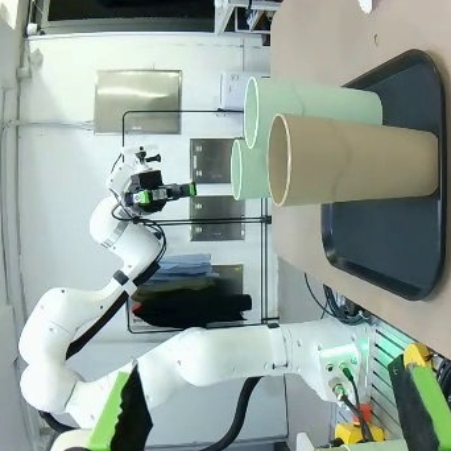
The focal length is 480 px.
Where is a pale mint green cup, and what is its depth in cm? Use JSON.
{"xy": [270, 98], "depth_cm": 51.3}
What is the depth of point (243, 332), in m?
0.98
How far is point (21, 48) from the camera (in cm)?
409.0
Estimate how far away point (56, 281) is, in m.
4.33
